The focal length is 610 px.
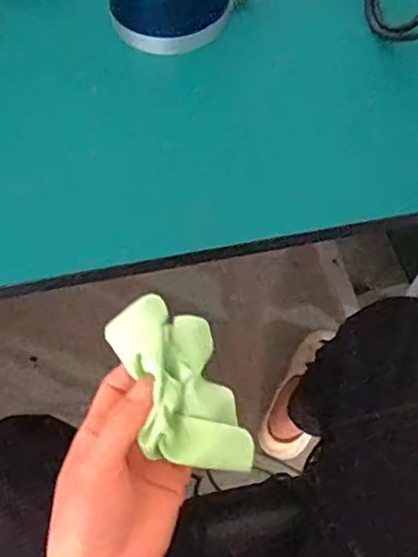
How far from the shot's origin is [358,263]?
3.605ft

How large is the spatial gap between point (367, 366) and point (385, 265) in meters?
0.472

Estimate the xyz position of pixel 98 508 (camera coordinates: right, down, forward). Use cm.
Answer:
(-6.0, 12.6, 33.3)

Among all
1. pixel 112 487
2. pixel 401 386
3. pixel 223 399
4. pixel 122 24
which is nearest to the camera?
pixel 112 487

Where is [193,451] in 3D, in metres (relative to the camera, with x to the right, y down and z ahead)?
(-0.009, 0.103, 0.362)

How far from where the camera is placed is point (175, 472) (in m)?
0.383

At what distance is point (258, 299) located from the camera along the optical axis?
1210mm

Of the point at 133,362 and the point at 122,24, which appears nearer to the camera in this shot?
the point at 133,362

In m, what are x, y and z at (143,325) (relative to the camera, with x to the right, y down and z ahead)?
(-0.038, 0.027, 0.351)

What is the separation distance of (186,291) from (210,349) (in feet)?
2.636

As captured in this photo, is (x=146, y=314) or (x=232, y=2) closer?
(x=146, y=314)

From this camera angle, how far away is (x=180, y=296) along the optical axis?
1181 millimetres

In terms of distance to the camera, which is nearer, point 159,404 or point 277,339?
point 159,404

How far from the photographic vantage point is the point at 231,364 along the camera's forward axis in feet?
3.775

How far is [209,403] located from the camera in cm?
37.0

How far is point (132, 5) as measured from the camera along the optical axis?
49.0 centimetres

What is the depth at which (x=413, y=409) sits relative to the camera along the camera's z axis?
59.3 cm

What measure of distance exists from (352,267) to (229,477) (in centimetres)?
43.0

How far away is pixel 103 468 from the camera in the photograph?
1.112 feet

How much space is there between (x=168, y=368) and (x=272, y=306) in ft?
2.823

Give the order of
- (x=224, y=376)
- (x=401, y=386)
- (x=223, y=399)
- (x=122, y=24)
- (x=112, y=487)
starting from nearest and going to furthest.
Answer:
(x=112, y=487) < (x=223, y=399) < (x=122, y=24) < (x=401, y=386) < (x=224, y=376)

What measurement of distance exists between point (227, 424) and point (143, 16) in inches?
13.02

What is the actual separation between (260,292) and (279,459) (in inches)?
13.58
